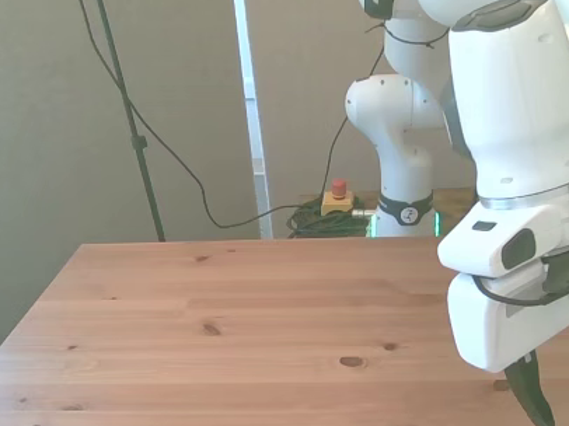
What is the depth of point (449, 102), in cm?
45.8
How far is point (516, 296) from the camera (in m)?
0.431
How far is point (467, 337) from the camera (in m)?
0.431
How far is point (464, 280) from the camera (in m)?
0.425
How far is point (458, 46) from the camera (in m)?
0.395
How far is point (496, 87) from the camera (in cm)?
38.2
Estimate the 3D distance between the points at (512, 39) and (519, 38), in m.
0.005
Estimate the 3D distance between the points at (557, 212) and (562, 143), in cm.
4.9
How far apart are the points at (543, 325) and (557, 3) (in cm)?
31.2
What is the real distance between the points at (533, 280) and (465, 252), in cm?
6.8
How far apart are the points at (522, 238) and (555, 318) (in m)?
0.091
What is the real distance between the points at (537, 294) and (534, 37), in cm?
18.9
